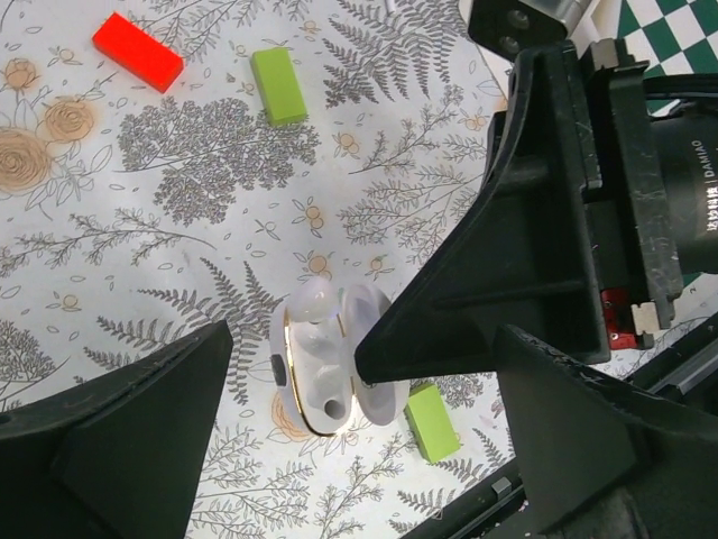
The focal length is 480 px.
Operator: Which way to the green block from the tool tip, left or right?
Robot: left
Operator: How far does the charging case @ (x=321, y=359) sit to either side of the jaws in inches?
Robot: left by 0.6
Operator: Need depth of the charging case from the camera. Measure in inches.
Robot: 6.9
